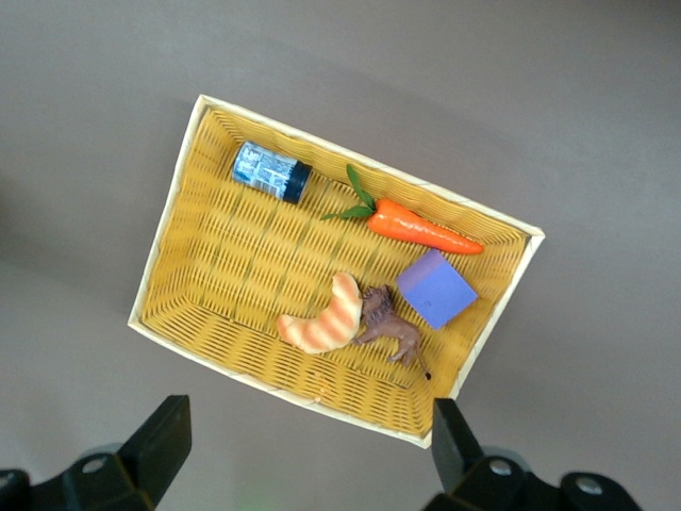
1. Checking: how far is point column 662, row 430 from my camera right now?
It's 21.7 inches away.
2. Determine whether point column 335, row 339 is positioned farther from the camera than point column 263, row 125.
Yes.
3. Can you tell how far point column 237, row 120 is from the camera?
Around 17.0 inches.
4. please estimate depth for point column 569, row 291
Roughly 20.3 inches from the viewpoint.
